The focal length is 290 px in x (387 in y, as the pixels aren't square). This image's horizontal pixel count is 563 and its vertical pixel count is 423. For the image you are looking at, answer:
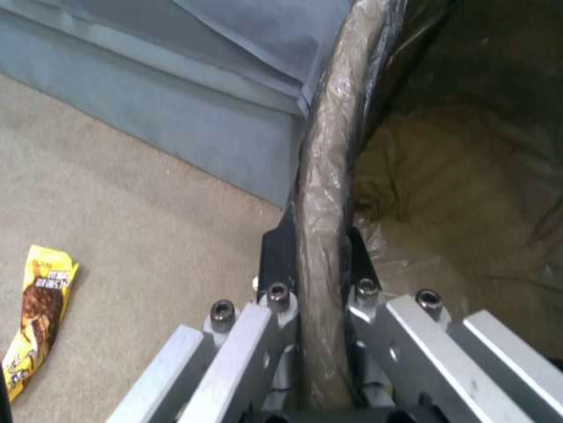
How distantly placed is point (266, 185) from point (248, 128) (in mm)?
101

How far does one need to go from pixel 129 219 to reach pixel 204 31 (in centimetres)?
32.4

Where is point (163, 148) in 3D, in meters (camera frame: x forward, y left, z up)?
(0.674, 0.276, 0.119)

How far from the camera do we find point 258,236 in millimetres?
573

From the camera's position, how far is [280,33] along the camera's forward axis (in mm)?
374

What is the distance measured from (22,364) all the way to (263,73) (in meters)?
0.458

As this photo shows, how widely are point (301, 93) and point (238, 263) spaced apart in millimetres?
265

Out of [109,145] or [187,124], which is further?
[109,145]

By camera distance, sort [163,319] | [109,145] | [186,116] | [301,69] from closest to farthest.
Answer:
1. [301,69]
2. [163,319]
3. [186,116]
4. [109,145]

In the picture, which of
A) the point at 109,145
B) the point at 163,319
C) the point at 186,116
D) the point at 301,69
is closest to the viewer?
the point at 301,69

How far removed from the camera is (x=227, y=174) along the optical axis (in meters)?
0.615

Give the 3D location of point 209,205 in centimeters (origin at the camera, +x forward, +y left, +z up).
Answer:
(60.7, 15.0, 1.6)

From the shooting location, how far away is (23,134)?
27.33 inches

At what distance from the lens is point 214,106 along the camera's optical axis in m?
0.515

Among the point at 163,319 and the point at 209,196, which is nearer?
the point at 163,319

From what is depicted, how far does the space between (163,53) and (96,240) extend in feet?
0.963

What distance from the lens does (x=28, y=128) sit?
70.6 cm

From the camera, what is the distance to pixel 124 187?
2.039 ft

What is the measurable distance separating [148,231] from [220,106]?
0.235m

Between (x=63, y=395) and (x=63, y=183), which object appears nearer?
(x=63, y=395)

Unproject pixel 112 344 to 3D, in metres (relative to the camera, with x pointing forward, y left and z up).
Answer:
(0.445, 0.261, -0.149)

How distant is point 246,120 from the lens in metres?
0.497

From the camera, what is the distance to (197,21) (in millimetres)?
416
